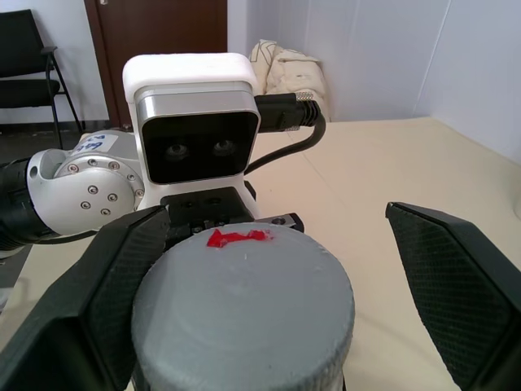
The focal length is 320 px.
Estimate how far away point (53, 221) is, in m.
0.199
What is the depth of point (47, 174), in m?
0.196
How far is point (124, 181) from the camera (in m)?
0.198
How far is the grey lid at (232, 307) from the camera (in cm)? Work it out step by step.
Physical size ≈ 4.7 cm
Opposite edges: (134, 307), (353, 307)
Size in pixels = 353 - 134 = 219 px
Distance from the camera = focal length * physical size / size in pixels = 320 * 4.7 / 219 = 6.9 cm
